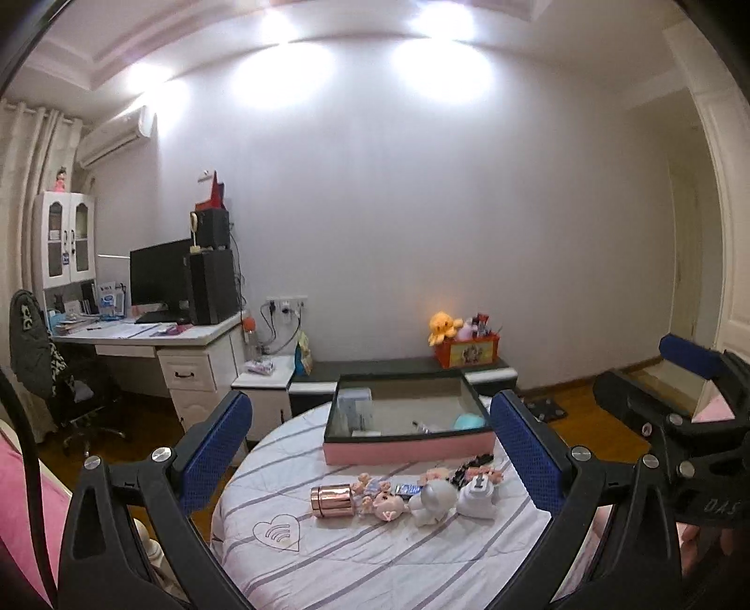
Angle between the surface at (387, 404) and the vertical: 86°
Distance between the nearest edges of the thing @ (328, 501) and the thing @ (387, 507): 1 inch
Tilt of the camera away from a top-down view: 78°
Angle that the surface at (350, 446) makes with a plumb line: 6°
